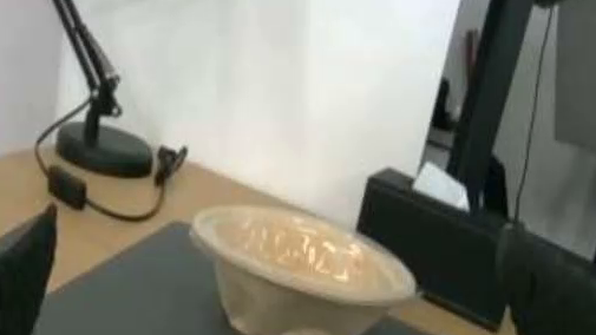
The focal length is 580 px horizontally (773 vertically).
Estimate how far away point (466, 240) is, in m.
0.710
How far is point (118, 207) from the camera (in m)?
0.735
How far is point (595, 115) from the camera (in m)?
1.855
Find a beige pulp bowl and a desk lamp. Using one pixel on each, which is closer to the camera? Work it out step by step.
Beige pulp bowl: at (303, 283), depth: about 47.3 cm
Desk lamp: at (99, 148), depth: about 83.7 cm
Comparison: 47.3 < 83.7
Closer to the camera: beige pulp bowl
